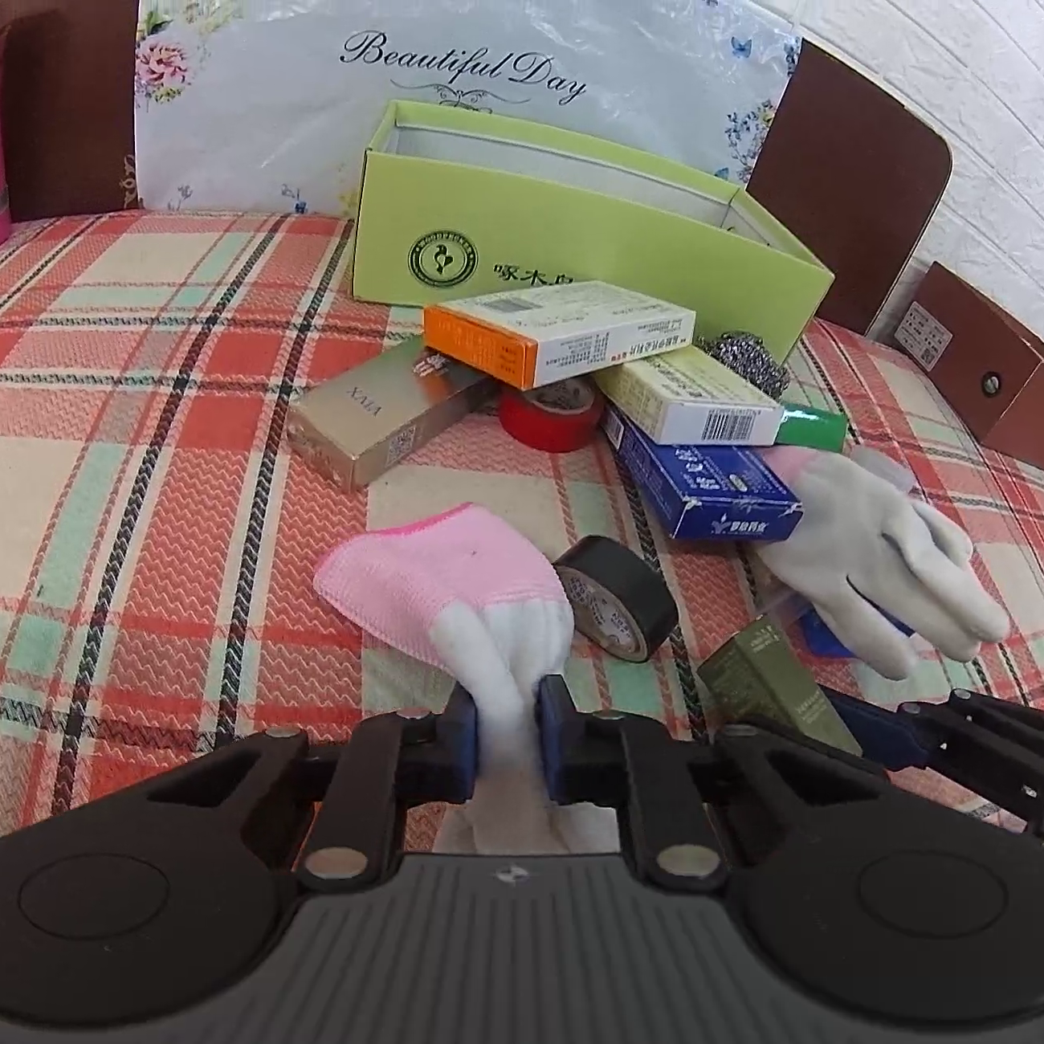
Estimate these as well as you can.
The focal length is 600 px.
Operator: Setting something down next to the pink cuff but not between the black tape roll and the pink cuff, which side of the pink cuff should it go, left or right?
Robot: left
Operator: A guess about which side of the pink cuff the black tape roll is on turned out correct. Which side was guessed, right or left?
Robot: right
